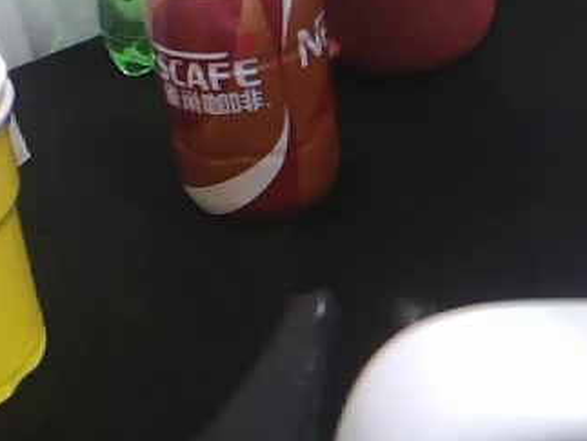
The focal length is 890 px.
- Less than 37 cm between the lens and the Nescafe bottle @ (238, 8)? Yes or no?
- yes
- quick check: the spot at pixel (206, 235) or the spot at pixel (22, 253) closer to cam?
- the spot at pixel (22, 253)
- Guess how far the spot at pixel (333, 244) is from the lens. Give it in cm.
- approx. 28 cm
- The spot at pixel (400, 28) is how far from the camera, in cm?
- approx. 35 cm
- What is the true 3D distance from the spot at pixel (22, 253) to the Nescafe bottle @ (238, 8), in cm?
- approx. 9 cm
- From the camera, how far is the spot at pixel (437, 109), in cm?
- approx. 34 cm
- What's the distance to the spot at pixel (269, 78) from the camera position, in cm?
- approx. 27 cm
